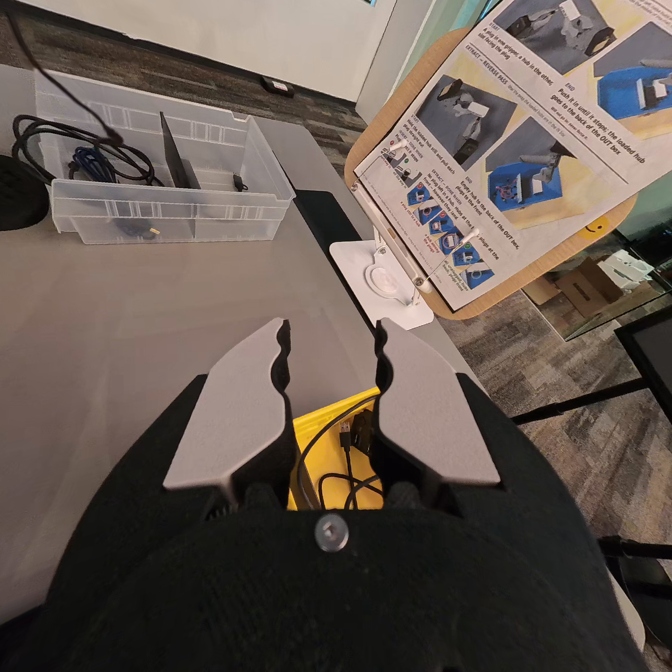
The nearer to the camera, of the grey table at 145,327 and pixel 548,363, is the grey table at 145,327.
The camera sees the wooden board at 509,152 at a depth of thirty-three centimetres.
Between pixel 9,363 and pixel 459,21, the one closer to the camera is pixel 9,363.
